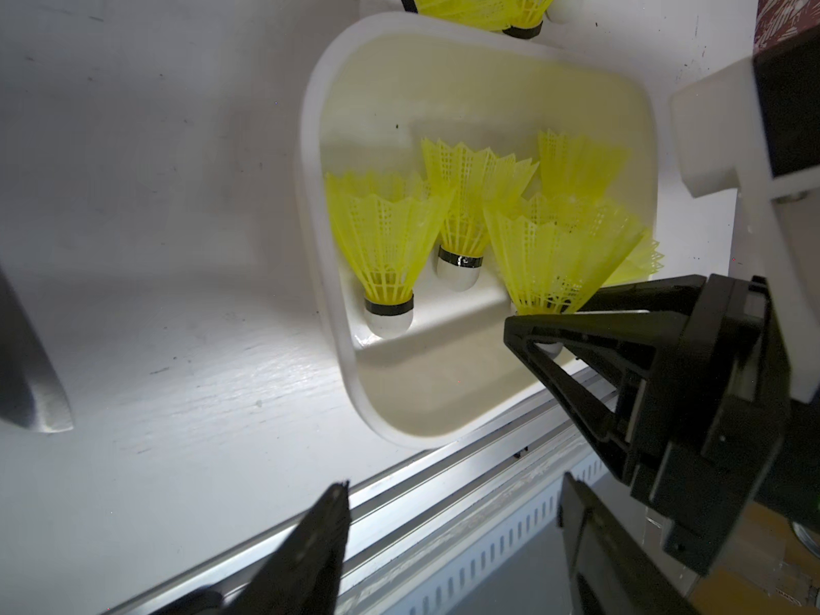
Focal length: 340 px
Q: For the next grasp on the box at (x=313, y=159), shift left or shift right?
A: In this image, the box at (x=313, y=159) sits on the gripper's left.
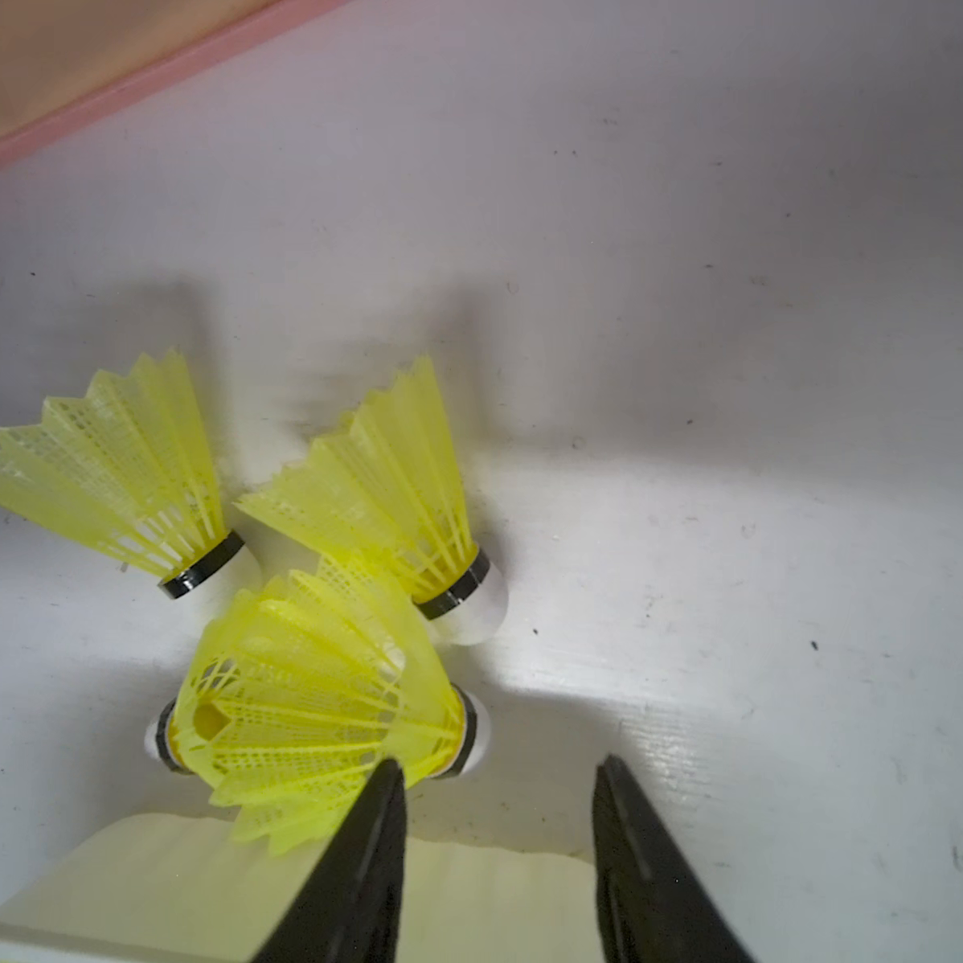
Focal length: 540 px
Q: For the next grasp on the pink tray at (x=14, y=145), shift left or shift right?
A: In this image, the pink tray at (x=14, y=145) sits on the gripper's left.
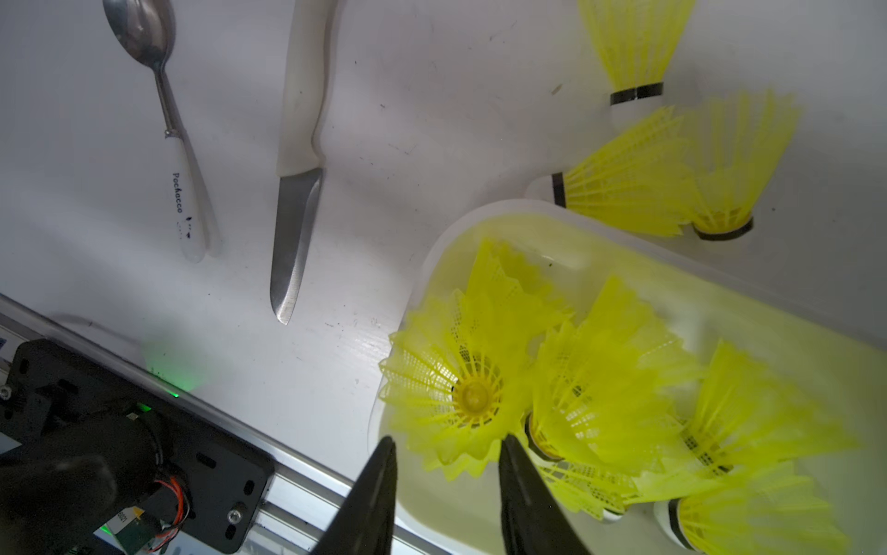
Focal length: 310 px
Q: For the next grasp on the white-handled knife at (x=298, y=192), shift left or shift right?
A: In this image, the white-handled knife at (x=298, y=192) sits on the gripper's left.
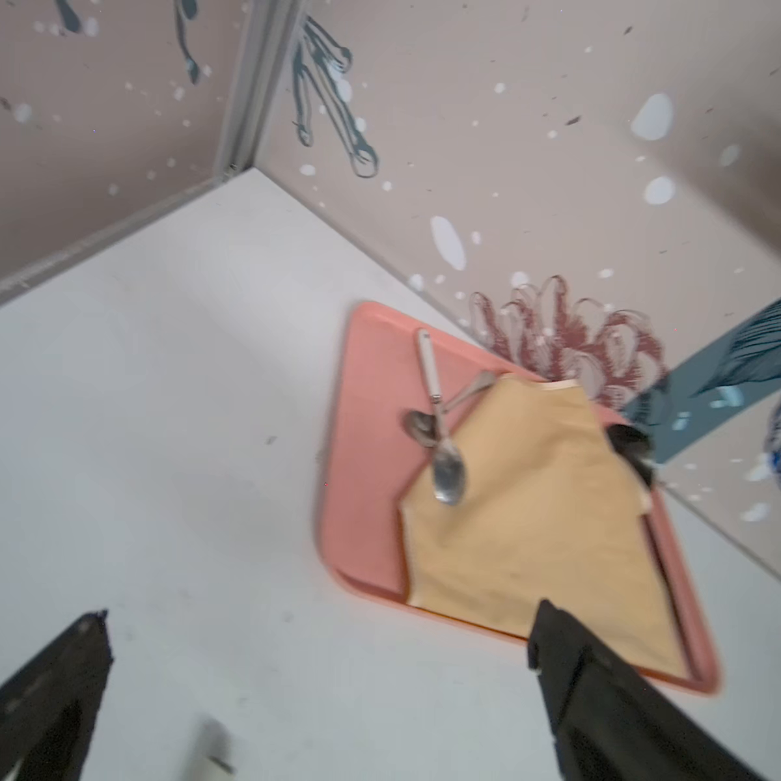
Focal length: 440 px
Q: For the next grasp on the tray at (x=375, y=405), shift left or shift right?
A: In this image, the tray at (x=375, y=405) sits on the gripper's right.
